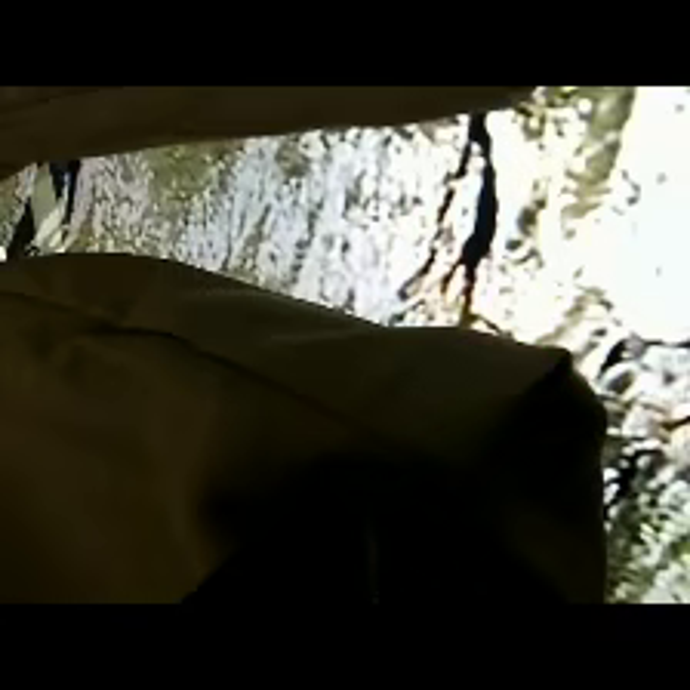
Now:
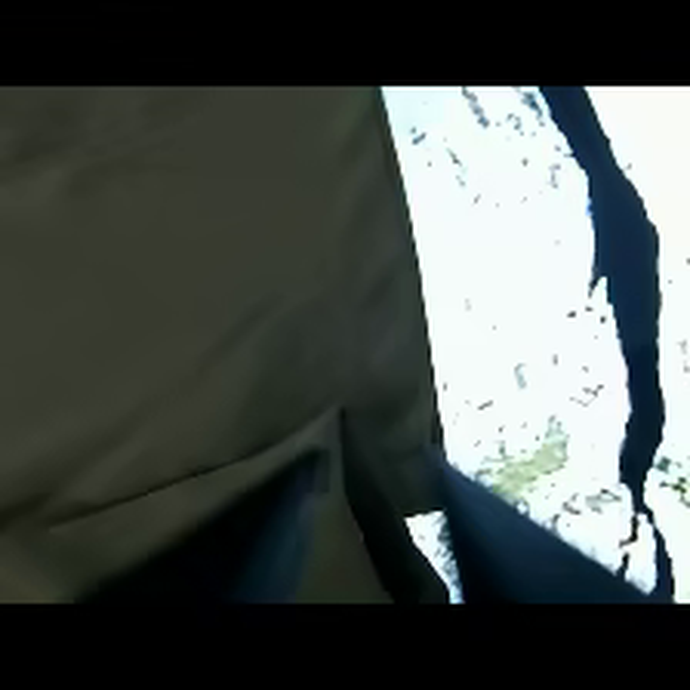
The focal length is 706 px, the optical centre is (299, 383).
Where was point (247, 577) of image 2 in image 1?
on the gripper
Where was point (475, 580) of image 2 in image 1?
on the gripper
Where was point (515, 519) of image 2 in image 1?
on the gripper
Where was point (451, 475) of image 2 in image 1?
on the gripper
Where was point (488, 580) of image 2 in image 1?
on the gripper
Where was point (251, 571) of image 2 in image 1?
on the gripper
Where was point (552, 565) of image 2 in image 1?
on the gripper
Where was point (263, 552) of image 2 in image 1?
on the gripper
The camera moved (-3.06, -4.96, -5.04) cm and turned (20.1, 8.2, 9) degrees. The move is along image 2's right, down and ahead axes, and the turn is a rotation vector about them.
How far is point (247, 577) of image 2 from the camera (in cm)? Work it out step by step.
In image 1: it moves with the camera, so can't triangulate
Estimated depth ~ 10.6 cm
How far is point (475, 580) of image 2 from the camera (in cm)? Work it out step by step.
In image 1: it moves with the camera, so can't triangulate
Estimated depth ~ 12.3 cm
